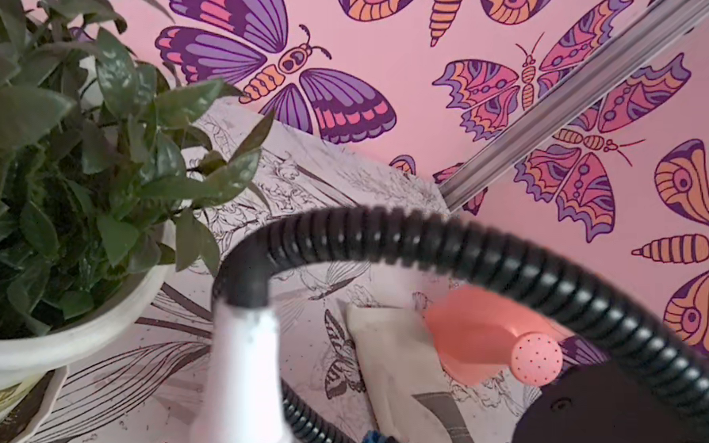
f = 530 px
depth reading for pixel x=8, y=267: 164 mm
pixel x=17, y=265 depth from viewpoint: 163 mm
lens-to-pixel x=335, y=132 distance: 725 mm
